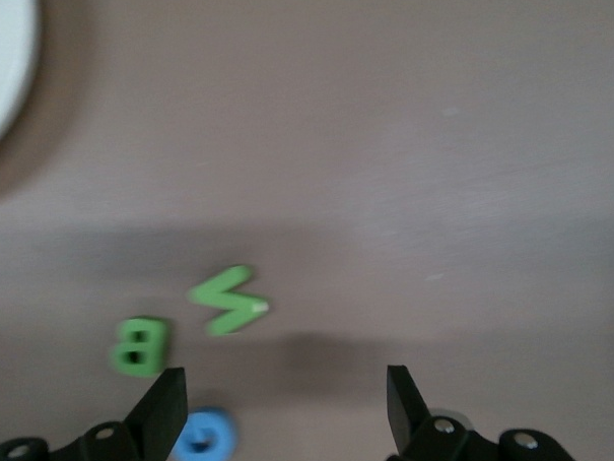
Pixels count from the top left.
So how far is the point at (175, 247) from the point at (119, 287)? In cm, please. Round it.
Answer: 4
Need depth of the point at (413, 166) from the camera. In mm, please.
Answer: 215
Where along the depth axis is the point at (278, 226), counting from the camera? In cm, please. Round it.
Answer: 22
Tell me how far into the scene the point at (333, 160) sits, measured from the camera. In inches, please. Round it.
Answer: 9
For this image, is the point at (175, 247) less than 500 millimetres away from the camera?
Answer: Yes.
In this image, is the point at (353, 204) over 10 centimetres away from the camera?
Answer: Yes.
